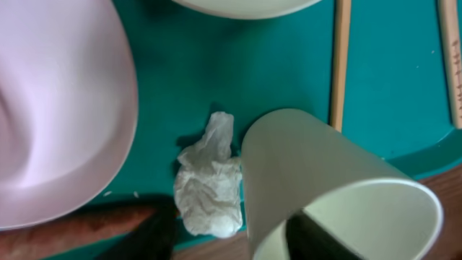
Asked to hand over the right-hand one of the two as seen in the picture, which would you give, the small white cup @ 339,188 or the orange carrot @ 66,231?
(A) the orange carrot
(B) the small white cup

B

Does nudging the crumpled white tissue @ 210,183 toward the right edge of the picture mean closing in on the orange carrot @ 66,231 sideways?
(A) yes
(B) no

B

Cutting the photo along a vertical line between the small white cup @ 339,188 and the crumpled white tissue @ 210,183, which half, right or left, would the small white cup @ 339,188 end up in?
(A) left
(B) right

B

If the items were numbered upward starting from the bottom of the picture, which of the small white cup @ 339,188 or the orange carrot @ 66,231 gets the larger number?
(A) the orange carrot
(B) the small white cup

B

If pixels are streamed from the bottom row upward, does the small white cup @ 339,188 arrive after the orange carrot @ 66,231?
(A) no
(B) yes

B

